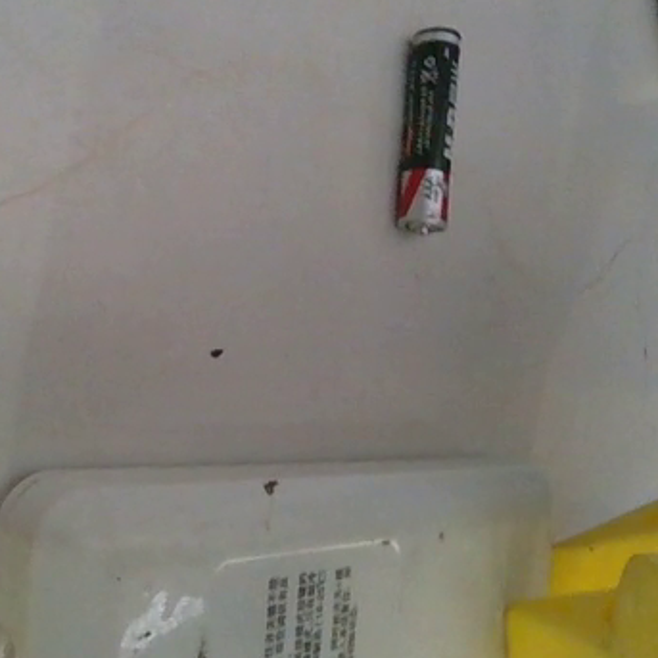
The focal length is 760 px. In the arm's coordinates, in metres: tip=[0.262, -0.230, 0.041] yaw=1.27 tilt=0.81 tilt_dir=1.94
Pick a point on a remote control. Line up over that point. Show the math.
Remote control: pixel (259, 605)
Going straight down, the gripper lands at: (164, 567)
Offset right in the image ≈ 0.017 m
Offset up in the image ≈ -0.010 m
Image right, in the arm's axes = (cos(yaw), sin(yaw)) = (cos(1.27), sin(1.27)) = (0.296, 0.955)
Image up, in the arm's axes = (-sin(yaw), cos(yaw)) = (-0.955, 0.296)
Move = offset right × image right + offset up × image up = 0.017 × (0.296, 0.955) + (-0.010) × (-0.955, 0.296) = (0.015, 0.013) m
Goal = tip + move = (0.262, -0.230) + (0.015, 0.013) = (0.277, -0.217) m
Length of the move = √(0.015² + 0.013²) = 0.01985 m
Lined up before moving (within 0.02 m)? 0.01985 < 0.02, so yes
